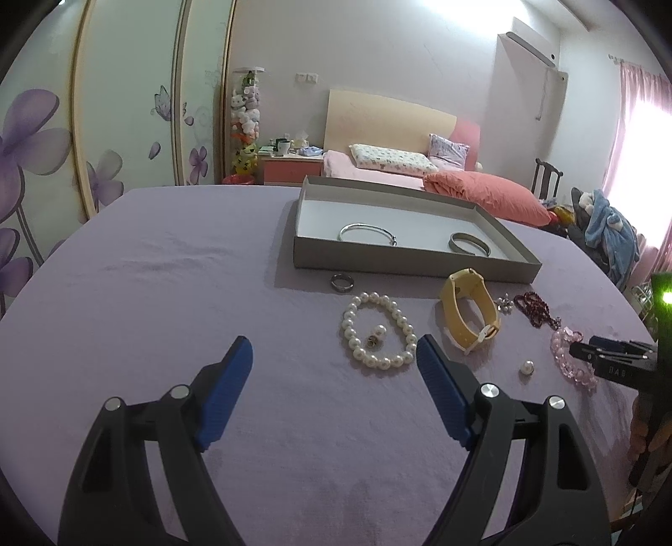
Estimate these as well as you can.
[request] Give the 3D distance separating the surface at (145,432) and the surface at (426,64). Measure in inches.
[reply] Best guess: 102.7 inches.
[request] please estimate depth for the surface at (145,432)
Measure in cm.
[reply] The surface at (145,432) sits about 5.3 centimeters away.
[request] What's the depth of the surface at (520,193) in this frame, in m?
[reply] Roughly 1.154 meters.
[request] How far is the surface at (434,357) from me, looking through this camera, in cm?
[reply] Roughly 9.4 centimeters from the viewpoint.
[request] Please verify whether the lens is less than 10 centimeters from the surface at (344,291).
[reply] no
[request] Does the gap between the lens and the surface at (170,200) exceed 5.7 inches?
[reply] yes
